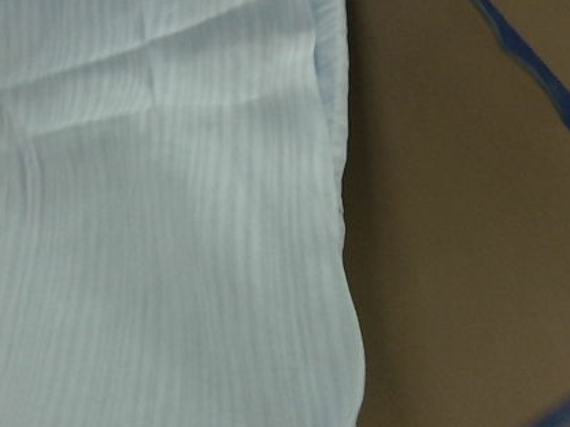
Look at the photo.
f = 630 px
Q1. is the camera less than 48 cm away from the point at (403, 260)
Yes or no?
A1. yes

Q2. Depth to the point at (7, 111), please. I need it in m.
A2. about 0.279 m

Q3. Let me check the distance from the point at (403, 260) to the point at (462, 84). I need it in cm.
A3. about 7.8 cm

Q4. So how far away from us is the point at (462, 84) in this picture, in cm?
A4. about 26.1 cm

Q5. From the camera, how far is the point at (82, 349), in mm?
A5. about 283 mm

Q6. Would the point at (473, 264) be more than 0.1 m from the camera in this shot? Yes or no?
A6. yes

